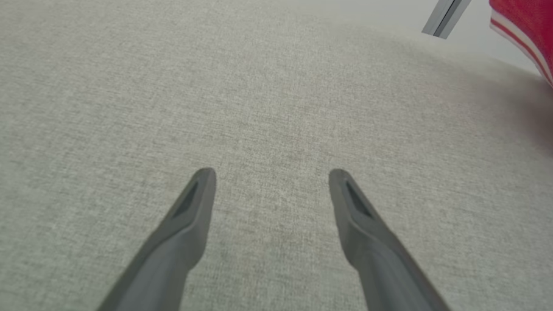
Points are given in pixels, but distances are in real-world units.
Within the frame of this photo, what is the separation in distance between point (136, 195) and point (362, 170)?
11.7cm

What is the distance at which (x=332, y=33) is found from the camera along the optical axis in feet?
0.95

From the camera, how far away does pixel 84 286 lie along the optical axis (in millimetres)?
112

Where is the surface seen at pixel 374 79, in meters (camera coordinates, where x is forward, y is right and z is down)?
(0.238, 0.078, -0.061)

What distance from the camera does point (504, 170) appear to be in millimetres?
191

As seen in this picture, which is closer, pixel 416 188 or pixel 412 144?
pixel 416 188

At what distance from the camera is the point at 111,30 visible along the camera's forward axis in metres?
0.22

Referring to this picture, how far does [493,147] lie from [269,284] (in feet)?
0.61

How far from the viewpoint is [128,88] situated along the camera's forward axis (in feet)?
0.60

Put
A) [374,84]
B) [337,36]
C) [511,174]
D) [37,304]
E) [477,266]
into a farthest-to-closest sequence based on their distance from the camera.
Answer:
[337,36] > [374,84] > [511,174] > [477,266] > [37,304]

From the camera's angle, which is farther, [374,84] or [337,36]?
[337,36]

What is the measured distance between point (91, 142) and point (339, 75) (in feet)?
0.57

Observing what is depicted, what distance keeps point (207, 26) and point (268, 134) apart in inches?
5.32

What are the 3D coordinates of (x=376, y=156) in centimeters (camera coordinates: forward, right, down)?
(17.8, 6.0, 0.1)

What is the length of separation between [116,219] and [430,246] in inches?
5.80

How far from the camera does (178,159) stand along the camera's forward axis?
15.4 cm

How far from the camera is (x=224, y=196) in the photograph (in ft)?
0.47

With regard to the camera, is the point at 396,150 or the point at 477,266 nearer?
the point at 477,266

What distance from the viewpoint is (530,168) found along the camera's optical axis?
197 millimetres

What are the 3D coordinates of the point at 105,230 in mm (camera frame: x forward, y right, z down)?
(126, -72, 32)

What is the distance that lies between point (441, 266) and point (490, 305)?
0.03 m

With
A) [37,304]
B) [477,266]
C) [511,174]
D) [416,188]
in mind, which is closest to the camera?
[37,304]

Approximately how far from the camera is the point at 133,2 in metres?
0.27
